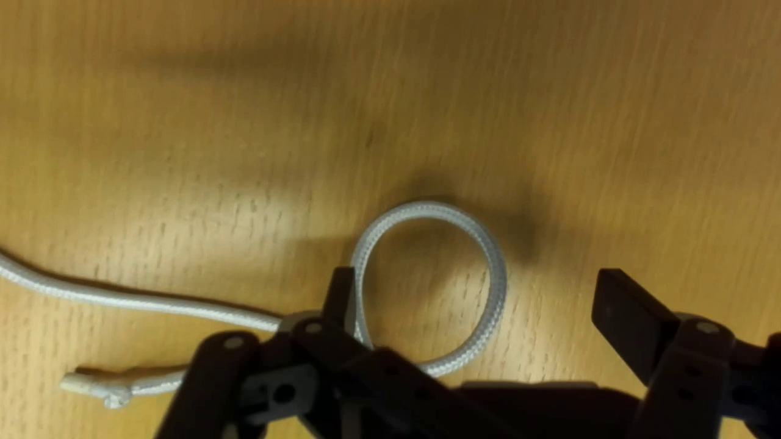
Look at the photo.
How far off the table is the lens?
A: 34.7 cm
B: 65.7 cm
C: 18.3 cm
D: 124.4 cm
C
